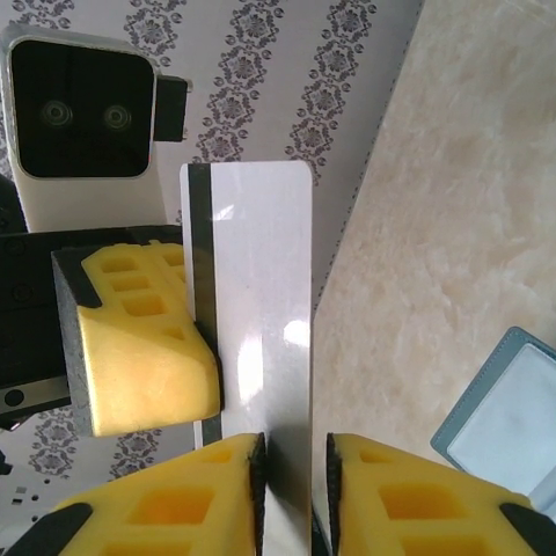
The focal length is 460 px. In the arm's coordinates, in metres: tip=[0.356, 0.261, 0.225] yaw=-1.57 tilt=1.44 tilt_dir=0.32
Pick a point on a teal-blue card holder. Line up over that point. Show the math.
Teal-blue card holder: at (549, 430)
Going straight down, the gripper lands at: (297, 455)
Gap right in the image ≈ -0.089 m, ignoring height (the point only appears right of the landing spot because of the viewpoint)
Gap up in the image ≈ 0.084 m
Image right, in the arm's axes = (cos(yaw), sin(yaw)) = (cos(-1.57), sin(-1.57)) = (0.001, -1.000)
Image up, in the arm's axes = (-sin(yaw), cos(yaw)) = (1.000, 0.001)
Move = gap right × image right + gap up × image up = -0.089 × (0.001, -1.000) + 0.084 × (1.000, 0.001) = (0.084, 0.089) m
Target = tip + move = (0.356, 0.261) + (0.084, 0.089) = (0.440, 0.350) m
Length of the move = √(0.084² + 0.089²) = 0.122 m
Lined up before moving (within 0.02 m)? 0.122 ≥ 0.02, so no
